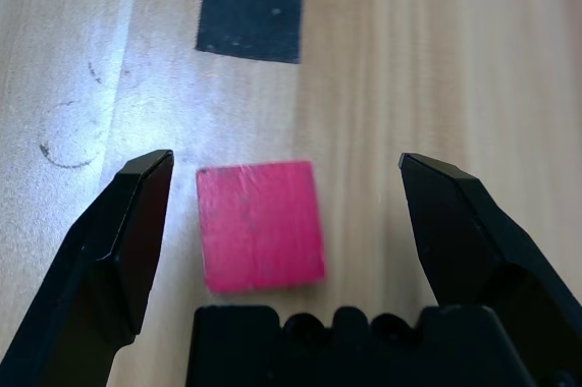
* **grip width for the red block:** 39 millimeters
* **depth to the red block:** 132 millimeters
